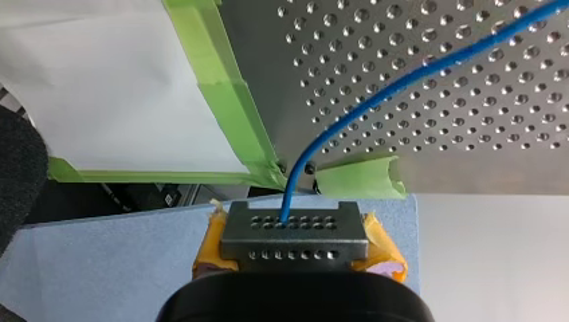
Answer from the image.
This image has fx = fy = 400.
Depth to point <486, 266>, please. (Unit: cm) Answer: Measured from the camera, point <486, 266> is 72.9 cm away.
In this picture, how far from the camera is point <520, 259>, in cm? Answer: The z-distance from the camera to point <520, 259> is 68.2 cm.
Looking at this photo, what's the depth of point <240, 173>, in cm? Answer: In this image, the depth of point <240, 173> is roughly 44.3 cm.
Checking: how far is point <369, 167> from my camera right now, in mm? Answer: The distance between the lens and point <369, 167> is 367 mm.
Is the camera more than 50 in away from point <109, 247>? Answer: No.
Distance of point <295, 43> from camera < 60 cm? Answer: Yes.
